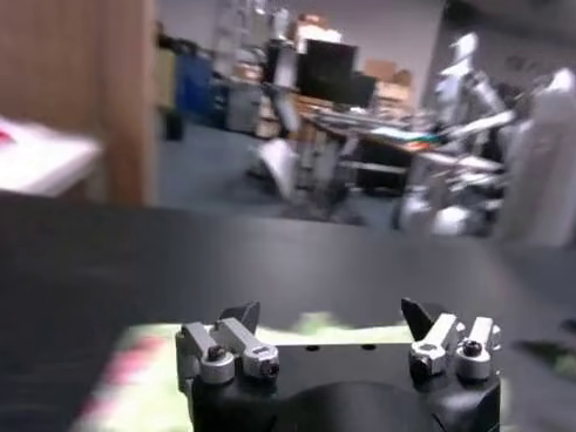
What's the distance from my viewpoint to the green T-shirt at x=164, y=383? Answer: 0.29 metres
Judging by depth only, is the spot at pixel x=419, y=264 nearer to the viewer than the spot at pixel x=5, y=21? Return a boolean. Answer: true
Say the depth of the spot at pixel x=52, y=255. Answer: 0.45 metres
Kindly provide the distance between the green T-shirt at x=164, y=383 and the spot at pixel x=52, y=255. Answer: 0.24 metres
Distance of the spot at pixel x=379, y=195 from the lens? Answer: 4.00 metres
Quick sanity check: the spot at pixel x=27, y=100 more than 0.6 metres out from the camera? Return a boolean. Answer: true
